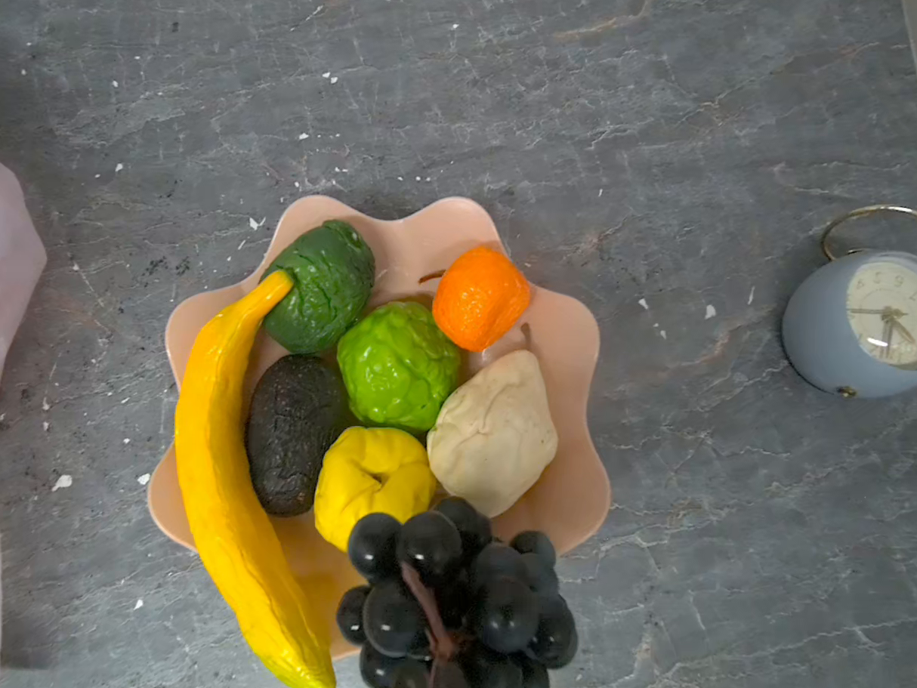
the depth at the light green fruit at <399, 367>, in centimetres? 27.7 centimetres.
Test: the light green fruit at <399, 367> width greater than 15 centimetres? No.
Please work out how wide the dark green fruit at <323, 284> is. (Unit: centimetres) 7.2 centimetres.
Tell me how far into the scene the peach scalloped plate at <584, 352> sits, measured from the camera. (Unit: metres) 0.289 metres.
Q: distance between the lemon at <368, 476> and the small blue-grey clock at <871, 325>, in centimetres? 32.0 centimetres.
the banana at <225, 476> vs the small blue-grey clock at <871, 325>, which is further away The small blue-grey clock.
